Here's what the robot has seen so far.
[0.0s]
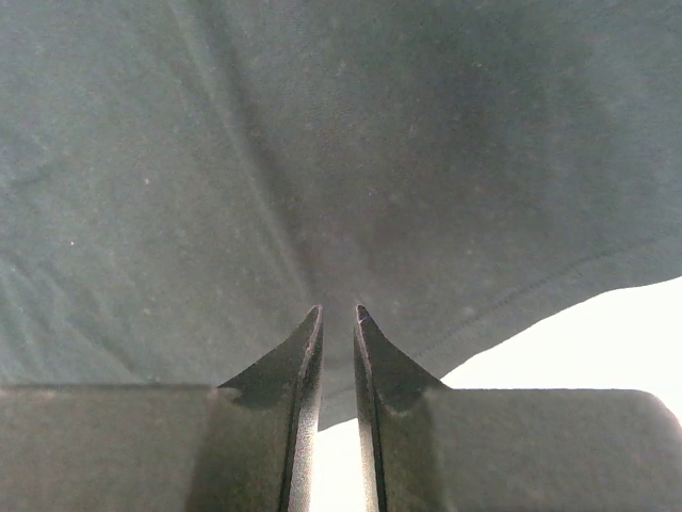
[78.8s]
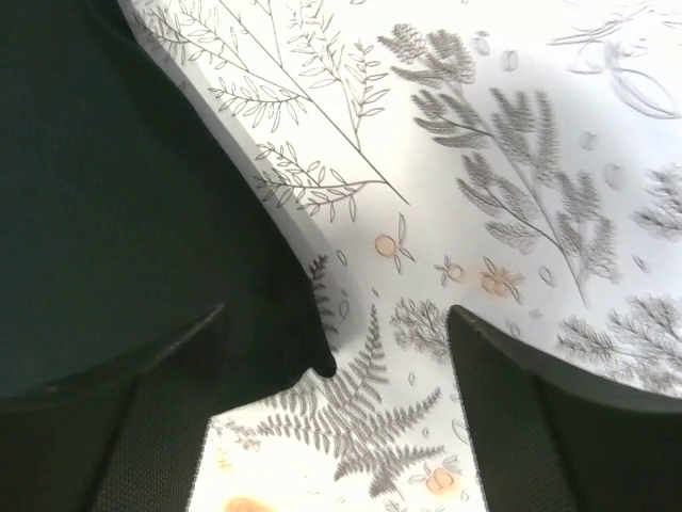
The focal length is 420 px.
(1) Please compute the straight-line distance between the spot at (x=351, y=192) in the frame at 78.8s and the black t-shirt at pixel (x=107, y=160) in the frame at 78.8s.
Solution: Roughly 10.5 centimetres.
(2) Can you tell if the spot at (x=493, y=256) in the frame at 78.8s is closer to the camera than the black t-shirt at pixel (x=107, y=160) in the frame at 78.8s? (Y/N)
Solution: Y.
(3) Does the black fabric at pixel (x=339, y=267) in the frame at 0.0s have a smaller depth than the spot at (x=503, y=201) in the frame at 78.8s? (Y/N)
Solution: N.
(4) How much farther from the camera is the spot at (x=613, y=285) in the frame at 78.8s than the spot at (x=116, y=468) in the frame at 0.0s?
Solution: 10.5 centimetres.
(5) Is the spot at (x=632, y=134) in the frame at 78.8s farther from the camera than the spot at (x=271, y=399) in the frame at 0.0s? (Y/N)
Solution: Y.
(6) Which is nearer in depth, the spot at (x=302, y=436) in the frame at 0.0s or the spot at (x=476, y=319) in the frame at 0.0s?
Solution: The spot at (x=302, y=436) in the frame at 0.0s.
